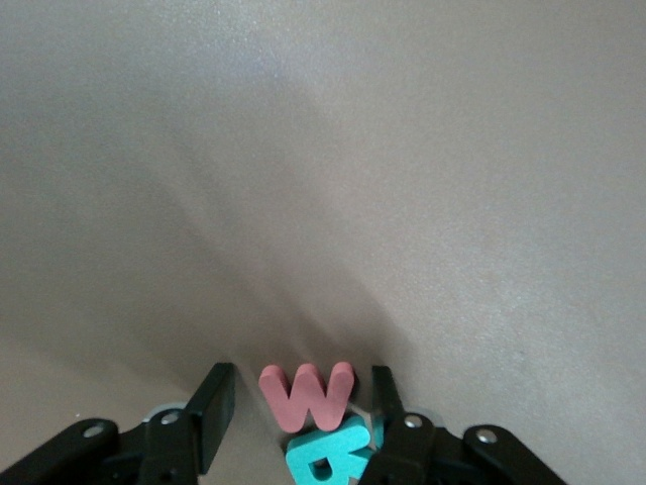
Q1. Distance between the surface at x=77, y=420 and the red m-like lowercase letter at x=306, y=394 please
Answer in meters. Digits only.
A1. 0.094

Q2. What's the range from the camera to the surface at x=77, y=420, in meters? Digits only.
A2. 0.156

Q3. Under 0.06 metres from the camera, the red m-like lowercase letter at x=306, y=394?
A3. no

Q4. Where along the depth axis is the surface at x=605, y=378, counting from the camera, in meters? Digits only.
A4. 0.150

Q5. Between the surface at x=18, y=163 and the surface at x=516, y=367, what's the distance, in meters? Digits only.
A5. 0.203

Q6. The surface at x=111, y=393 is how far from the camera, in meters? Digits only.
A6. 0.154

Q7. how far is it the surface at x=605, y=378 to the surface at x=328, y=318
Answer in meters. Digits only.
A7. 0.110

